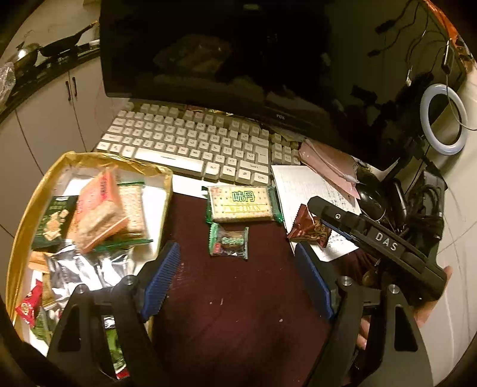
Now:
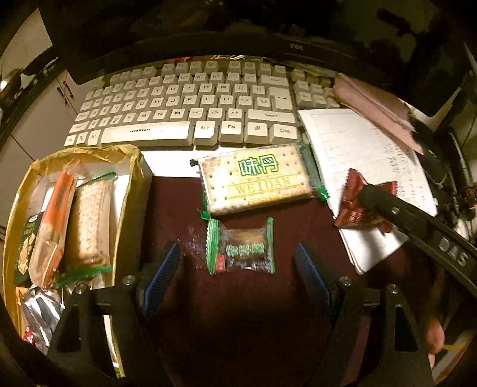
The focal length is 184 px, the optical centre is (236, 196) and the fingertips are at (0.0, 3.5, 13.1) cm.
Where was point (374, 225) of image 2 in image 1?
[314, 240]
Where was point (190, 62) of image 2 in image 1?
[205, 114]
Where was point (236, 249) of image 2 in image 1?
[228, 240]
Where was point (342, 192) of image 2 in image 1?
[294, 218]
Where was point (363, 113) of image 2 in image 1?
[316, 169]
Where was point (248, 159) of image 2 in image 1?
[237, 192]
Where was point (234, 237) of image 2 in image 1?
[227, 233]
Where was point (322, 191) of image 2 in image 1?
[279, 216]
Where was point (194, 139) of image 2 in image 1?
[205, 173]
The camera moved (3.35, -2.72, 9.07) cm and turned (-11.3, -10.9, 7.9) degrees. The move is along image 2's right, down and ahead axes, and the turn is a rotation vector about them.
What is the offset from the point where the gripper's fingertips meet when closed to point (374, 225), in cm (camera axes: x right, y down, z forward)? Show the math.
Same point in image 1: (314, 240)
Lens distortion: large, but it mostly cancels out here
With the camera's turn undone = (314, 240) rotated by (11.3, 10.9, -7.9) degrees = (360, 191)
Shift in y = 191 - 225 = -34 px
Pixels from centre = 191 - 196 = -5 px
Depth = (focal length * move down - pixels from centre * move ahead) / shift = (184 * (-2.72) - (-5) * 9.07) / (-34) = (-500.48 - (-45.35)) / (-34) = -455.13 / (-34) = 13.4 cm
Right of the camera ≈ 12.8 cm
Down from the camera ≈ 2.6 cm
Offset = (right, down, depth) - fingertips = (12.8, 2.6, 13.4) - (0.0, 3.5, 13.1) = (12.8, -0.9, 0.3) cm
Would closing now pinch that exact spot? no
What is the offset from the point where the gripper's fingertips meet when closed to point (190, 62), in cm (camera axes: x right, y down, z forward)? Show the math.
Same point in image 1: (205, 114)
Lens distortion: too large to triangulate
Depth by eye ≈ 18.2 cm
Right of the camera ≈ -5.9 cm
Down from the camera ≈ -17.0 cm
Offset = (right, down, depth) - fingertips = (-5.9, -17.0, 18.2) - (0.0, 3.5, 13.1) = (-5.9, -20.5, 5.1) cm
Would closing now pinch that exact spot? no
